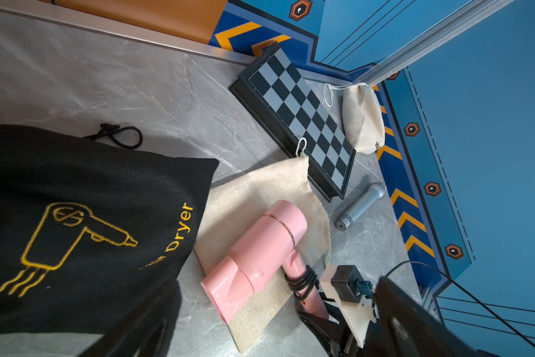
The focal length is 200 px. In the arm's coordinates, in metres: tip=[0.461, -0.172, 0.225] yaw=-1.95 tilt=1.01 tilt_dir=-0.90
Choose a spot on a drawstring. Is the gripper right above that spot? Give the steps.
Drawstring: at (110, 129)
Going straight down, the gripper lands at: (178, 269)
Offset right in the image ~ -0.095 m
Offset up in the image ~ 0.145 m
Image right, in the arm's axes = (cos(yaw), sin(yaw)) = (cos(-1.95), sin(-1.95)) = (-0.370, -0.929)
Image up, in the arm's axes = (-sin(yaw), cos(yaw)) = (0.929, -0.370)
Move = offset right * image right + offset up * image up = -0.095 * (-0.370, -0.929) + 0.145 * (0.929, -0.370) = (0.170, 0.035) m
Goal = tip + move = (0.461, -0.172) + (0.170, 0.035) = (0.631, -0.137) m
Length of the move = sqrt(0.170**2 + 0.035**2) = 0.174 m
Lined up (within 0.02 m)? 0.174 >= 0.02, so no
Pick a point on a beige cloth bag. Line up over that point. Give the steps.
Beige cloth bag: at (240, 200)
Going straight down, the gripper lands at: (178, 269)
Offset right in the image ~ 0.084 m
Offset up in the image ~ 0.093 m
Image right, in the arm's axes = (cos(yaw), sin(yaw)) = (cos(-1.95), sin(-1.95)) = (-0.370, -0.929)
Image up, in the arm's axes = (-sin(yaw), cos(yaw)) = (0.929, -0.370)
Move = offset right * image right + offset up * image up = 0.084 * (-0.370, -0.929) + 0.093 * (0.929, -0.370) = (0.055, -0.112) m
Goal = tip + move = (0.461, -0.172) + (0.055, -0.112) = (0.516, -0.284) m
Length of the move = sqrt(0.055**2 + (-0.112)**2) = 0.125 m
Already lined up (within 0.02 m)? 0.125 >= 0.02, so no
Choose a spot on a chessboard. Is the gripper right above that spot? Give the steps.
Chessboard: at (270, 88)
Going straight down, the gripper lands at: (178, 269)
Offset right in the image ~ 0.110 m
Offset up in the image ~ 0.293 m
Image right, in the arm's axes = (cos(yaw), sin(yaw)) = (cos(-1.95), sin(-1.95)) = (-0.370, -0.929)
Image up, in the arm's axes = (-sin(yaw), cos(yaw)) = (0.929, -0.370)
Move = offset right * image right + offset up * image up = 0.110 * (-0.370, -0.929) + 0.293 * (0.929, -0.370) = (0.231, -0.211) m
Goal = tip + move = (0.461, -0.172) + (0.231, -0.211) = (0.692, -0.383) m
Length of the move = sqrt(0.231**2 + (-0.211)**2) = 0.313 m
Lined up (within 0.02 m)? 0.313 >= 0.02, so no
